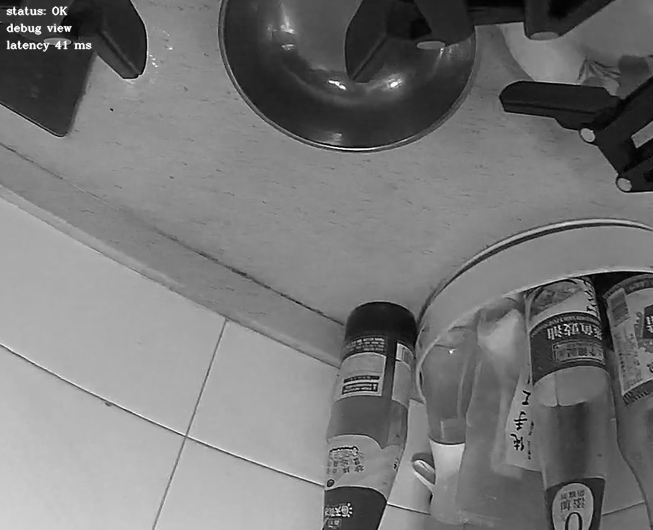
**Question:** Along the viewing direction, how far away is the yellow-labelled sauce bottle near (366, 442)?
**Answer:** 41.2 centimeters

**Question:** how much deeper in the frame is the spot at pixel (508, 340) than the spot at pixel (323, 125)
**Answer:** 17.2 centimeters

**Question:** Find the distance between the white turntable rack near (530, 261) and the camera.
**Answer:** 37.9 centimeters

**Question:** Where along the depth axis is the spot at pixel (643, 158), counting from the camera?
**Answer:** 18.2 centimeters

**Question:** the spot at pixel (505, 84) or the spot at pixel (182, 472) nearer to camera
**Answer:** The spot at pixel (505, 84)

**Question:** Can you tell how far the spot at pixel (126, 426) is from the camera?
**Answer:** 39.1 centimeters

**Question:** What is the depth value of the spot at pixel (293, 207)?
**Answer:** 42.4 centimeters

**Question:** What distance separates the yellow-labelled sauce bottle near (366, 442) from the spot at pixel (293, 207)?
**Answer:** 20.4 centimeters

